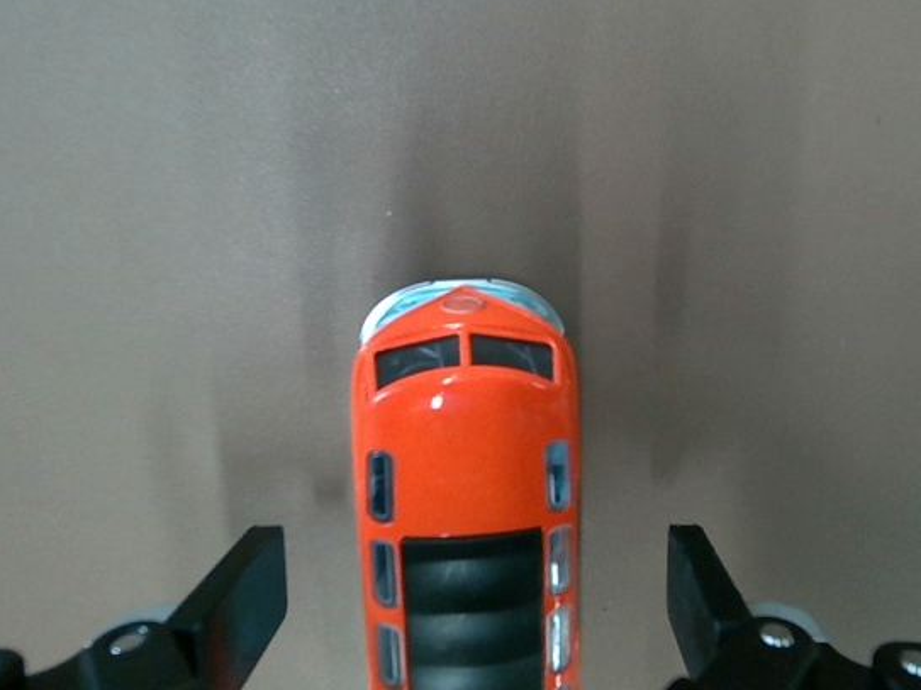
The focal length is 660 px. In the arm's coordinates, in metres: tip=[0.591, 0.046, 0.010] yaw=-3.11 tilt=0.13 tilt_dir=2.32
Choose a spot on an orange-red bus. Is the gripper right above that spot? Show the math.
Orange-red bus: at (467, 438)
Going straight down, the gripper lands at: (477, 538)
Offset right in the picture ≈ -0.002 m
Offset up in the picture ≈ 0.041 m
Picture right, in the arm's axes = (cos(yaw), sin(yaw)) = (cos(-3.11), sin(-3.11)) = (-1.000, -0.032)
Picture up, in the arm's axes = (-sin(yaw), cos(yaw)) = (0.032, -1.000)
Move = offset right * picture right + offset up * picture up = -0.002 * (-1.000, -0.032) + 0.041 * (0.032, -1.000) = (0.003, -0.041) m
Goal = tip + move = (0.591, 0.046) + (0.003, -0.041) = (0.594, 0.005) m
Distance to move = sqrt(0.003^2 + (-0.041)^2) = 0.041 m
Lined up (within 0.02 m)? 0.041 >= 0.02, so no
